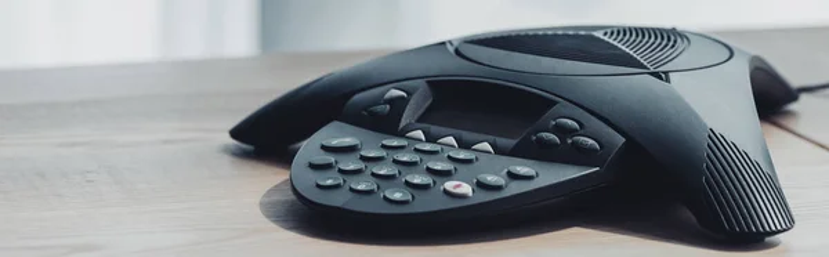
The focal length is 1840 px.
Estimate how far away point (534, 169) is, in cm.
104.6
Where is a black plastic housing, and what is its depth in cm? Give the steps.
Pixel: (604, 84)
Edges: (231, 130), (791, 101)
Size in pixels = sqrt((791 - 231)^2 + (130 - 101)^2) = 561 px
True size: about 34.4 cm
Distance from the camera = focal length * true size / size in pixels = 1840 * 34.4 / 561 = 112.8 cm
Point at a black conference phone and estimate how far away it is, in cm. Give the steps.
Pixel: (534, 126)
Edges: (231, 134), (795, 97)
Size in pixels = sqrt((795 - 231)^2 + (134 - 97)^2) = 565 px
True size: about 33.6 cm
Distance from the camera = focal length * true size / size in pixels = 1840 * 33.6 / 565 = 109.4 cm
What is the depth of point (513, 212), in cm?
102.7
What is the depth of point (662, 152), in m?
1.044
